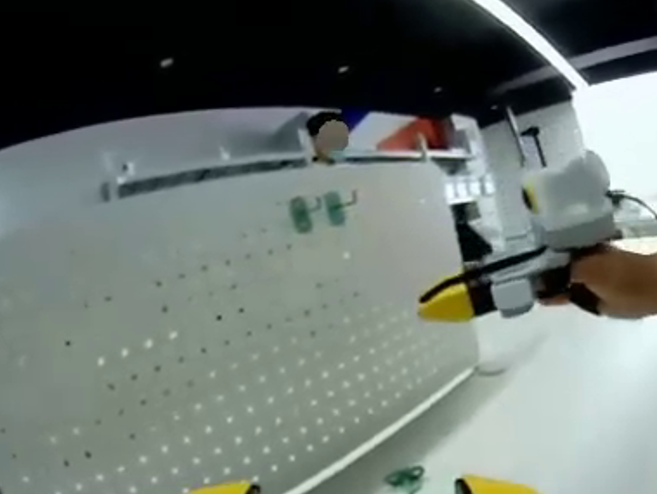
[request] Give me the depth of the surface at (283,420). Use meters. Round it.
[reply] 0.38
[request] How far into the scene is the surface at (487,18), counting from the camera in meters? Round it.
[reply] 3.04
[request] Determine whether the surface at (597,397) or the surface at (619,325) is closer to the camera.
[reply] surface at (597,397)
